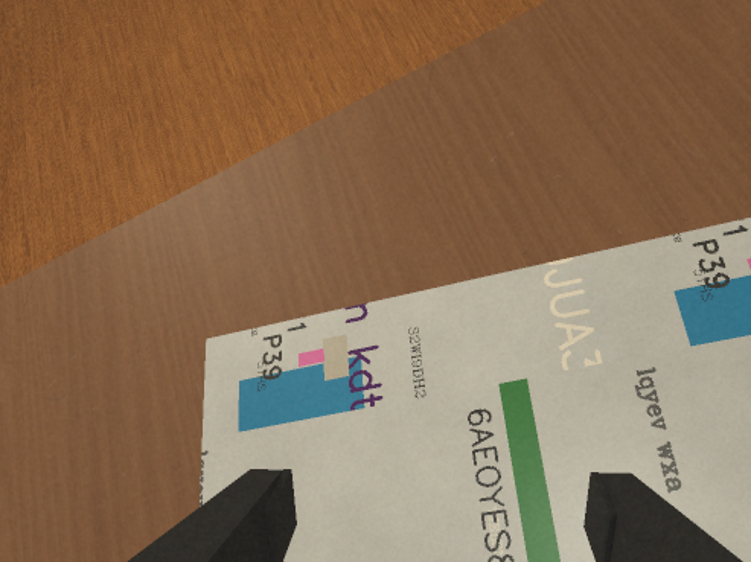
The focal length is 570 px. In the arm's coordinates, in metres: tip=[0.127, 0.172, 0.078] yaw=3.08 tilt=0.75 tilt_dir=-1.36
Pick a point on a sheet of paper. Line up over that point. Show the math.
Sheet of paper: at (562, 384)
Spot straight below the gripper: (486, 514)
Error right in the picture ≈ 0.027 m
Error up in the picture ≈ 0.043 m
Picture right, in the arm's axes = (cos(yaw), sin(yaw)) = (cos(3.08), sin(3.08)) = (-0.998, 0.062)
Picture up, in the arm's axes = (-sin(yaw), cos(yaw)) = (-0.062, -0.998)
Move = error right · picture right + error up · picture up = 0.027 · (-0.998, 0.062) + 0.043 · (-0.062, -0.998) = (-0.030, -0.041) m
New position = tip + move = (0.127, 0.172) + (-0.030, -0.041) = (0.097, 0.131) m
Distance to move = √((-0.030)² + (-0.041)²) = 0.051 m
Lined up already (within 0.02 m)? 0.051 ≥ 0.02, so no
